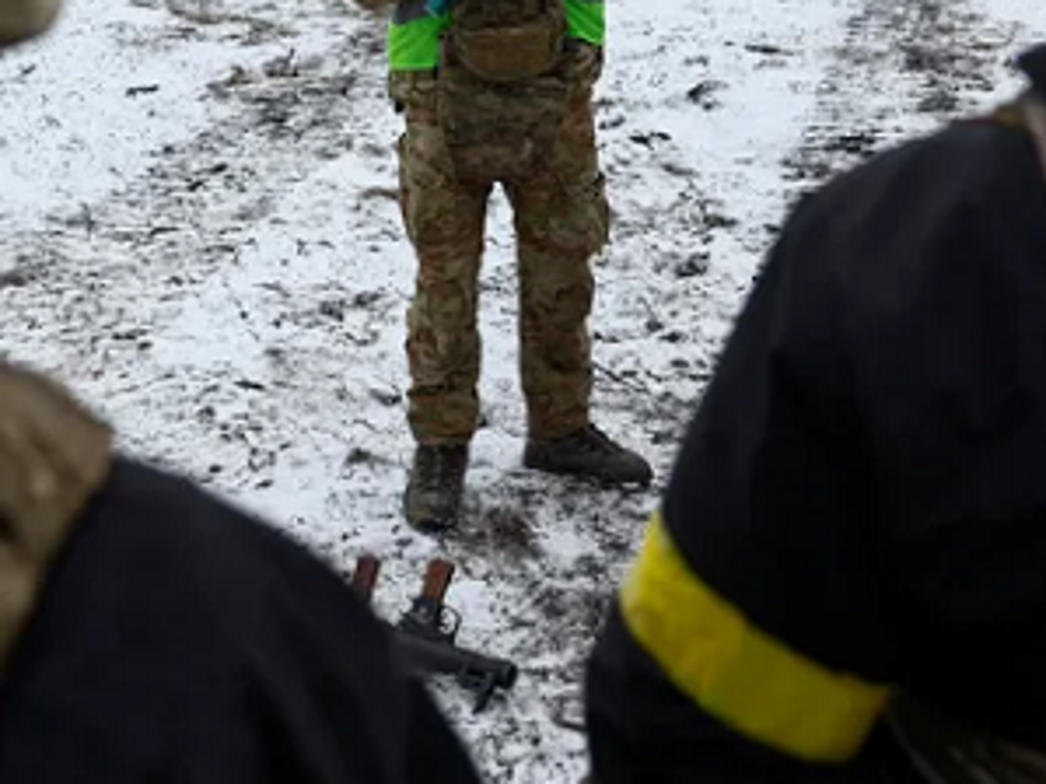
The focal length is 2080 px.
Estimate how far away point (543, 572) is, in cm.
419.9
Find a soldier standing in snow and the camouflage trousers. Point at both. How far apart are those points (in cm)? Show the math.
Soldier standing in snow: pixel (491, 47), depth ≈ 422.4 cm
Camouflage trousers: pixel (456, 239), depth ≈ 433.9 cm
Gap in the image plane ≈ 39.9 cm
Depth gap = 433.9 - 422.4 = 11.5 cm
Distance = √(gap in the image plane² + depth gap²) = √(39.9² + 11.5²) = 41.5 cm
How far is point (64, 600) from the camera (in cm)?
153.0
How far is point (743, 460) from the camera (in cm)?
198.9
